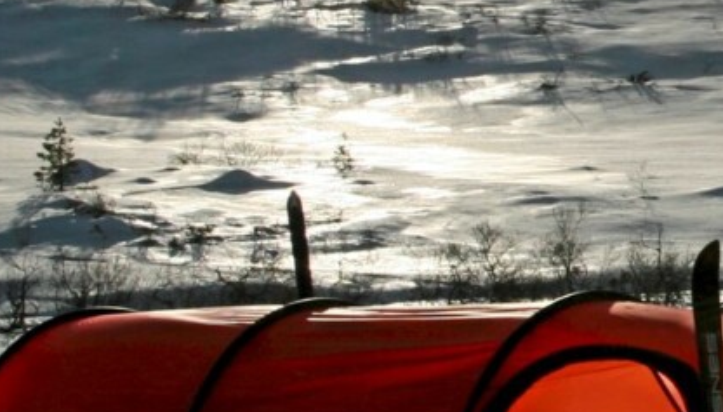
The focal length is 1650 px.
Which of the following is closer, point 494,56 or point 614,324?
point 614,324

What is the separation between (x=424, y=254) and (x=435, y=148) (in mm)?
8538

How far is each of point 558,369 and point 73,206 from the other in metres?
17.5

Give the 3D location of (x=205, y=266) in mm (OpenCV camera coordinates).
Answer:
(-1808, 717, 19603)

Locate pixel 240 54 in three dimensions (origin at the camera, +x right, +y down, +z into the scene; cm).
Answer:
(-259, -327, 3636)

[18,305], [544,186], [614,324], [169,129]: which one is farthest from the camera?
[169,129]

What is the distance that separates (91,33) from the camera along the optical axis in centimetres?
3741

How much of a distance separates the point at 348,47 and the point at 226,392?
1215 inches

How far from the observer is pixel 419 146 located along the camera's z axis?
28993 mm

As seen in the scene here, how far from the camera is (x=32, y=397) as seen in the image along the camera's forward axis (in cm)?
666

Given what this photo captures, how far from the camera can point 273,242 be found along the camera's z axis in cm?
2136

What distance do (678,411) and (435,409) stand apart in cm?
88

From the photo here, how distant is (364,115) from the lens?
31846 millimetres

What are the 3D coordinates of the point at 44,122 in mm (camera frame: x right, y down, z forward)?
(-5908, -1552, 31842)

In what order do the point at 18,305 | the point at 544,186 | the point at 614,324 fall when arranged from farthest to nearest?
1. the point at 544,186
2. the point at 18,305
3. the point at 614,324

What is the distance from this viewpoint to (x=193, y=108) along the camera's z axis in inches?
1276

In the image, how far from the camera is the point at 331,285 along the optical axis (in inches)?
725

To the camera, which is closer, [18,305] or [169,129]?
[18,305]

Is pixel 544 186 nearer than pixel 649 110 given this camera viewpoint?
Yes

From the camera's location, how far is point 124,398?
6394mm

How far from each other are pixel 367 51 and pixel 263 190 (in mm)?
12198

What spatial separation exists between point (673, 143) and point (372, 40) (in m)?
10.4

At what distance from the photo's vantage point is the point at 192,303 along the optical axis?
17.8m
